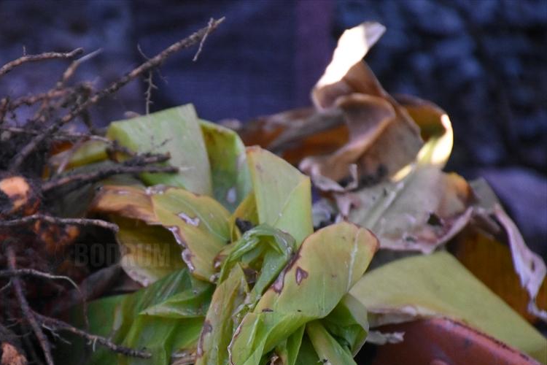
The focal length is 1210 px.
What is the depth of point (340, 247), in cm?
65.5
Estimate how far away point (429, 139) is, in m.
0.900
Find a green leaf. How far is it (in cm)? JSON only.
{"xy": [301, 295], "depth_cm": 63.0}
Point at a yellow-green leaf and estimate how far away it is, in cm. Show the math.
Pixel: (165, 229)
Opposite edges: (92, 210), (223, 245)
Size in the image = sqrt((223 - 92)^2 + (245 - 210)^2) = 136 px
Actual size ≈ 8.2 cm
Distance = focal length * actual size / size in the image = 1210 * 8.2 / 136 = 73.0 cm
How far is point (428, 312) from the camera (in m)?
0.726
